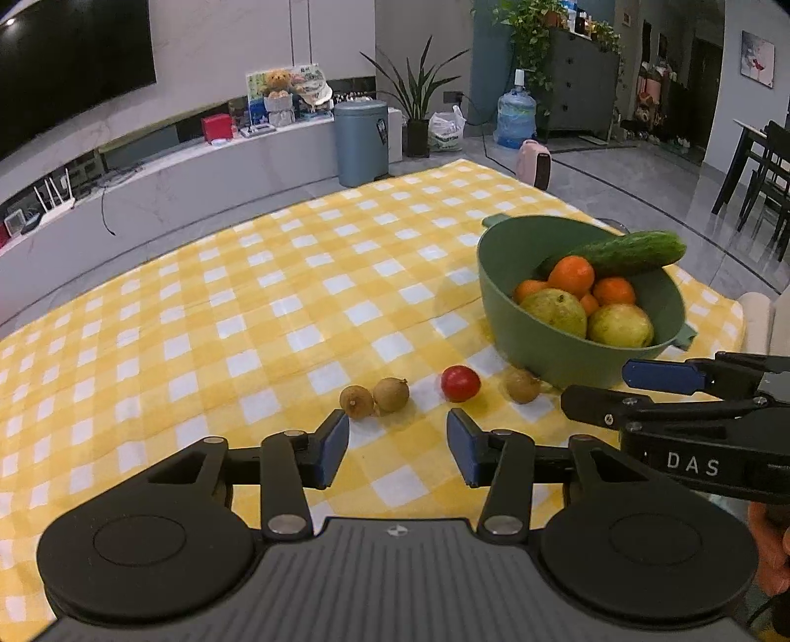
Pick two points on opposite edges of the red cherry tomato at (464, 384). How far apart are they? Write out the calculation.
True span ≈ 3.3 cm
Edges: (440, 384), (481, 384)
Span in pixels = 481 - 440 = 41 px
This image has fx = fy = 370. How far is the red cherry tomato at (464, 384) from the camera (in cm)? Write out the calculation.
Depth = focal length * true span / span in pixels = 370 * 3.3 / 41 = 29.8 cm
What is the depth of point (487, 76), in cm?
214.6
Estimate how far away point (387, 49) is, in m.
1.691
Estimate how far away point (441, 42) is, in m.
1.820
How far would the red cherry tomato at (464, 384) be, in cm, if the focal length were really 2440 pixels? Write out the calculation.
Depth = focal length * true span / span in pixels = 2440 * 3.3 / 41 = 196.4 cm
